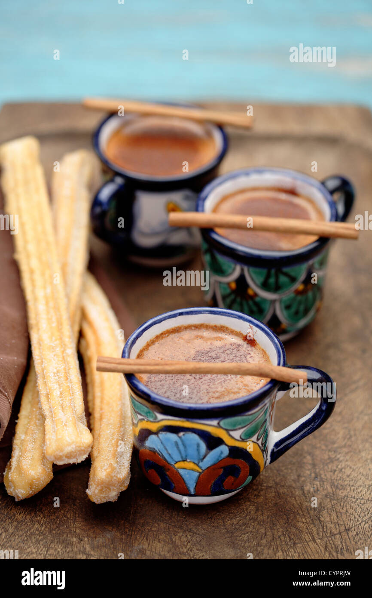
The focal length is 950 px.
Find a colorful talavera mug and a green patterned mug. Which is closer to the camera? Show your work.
Colorful talavera mug: pixel (215, 427), depth ≈ 43.4 cm
Green patterned mug: pixel (272, 269), depth ≈ 52.6 cm
Comparison: 43.4 < 52.6
Answer: colorful talavera mug
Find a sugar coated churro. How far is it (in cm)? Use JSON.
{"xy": [73, 267], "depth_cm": 57.4}
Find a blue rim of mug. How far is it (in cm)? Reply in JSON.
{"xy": [202, 406], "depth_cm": 42.4}
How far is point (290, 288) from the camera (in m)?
0.54
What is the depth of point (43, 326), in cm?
52.3
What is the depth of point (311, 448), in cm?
51.1
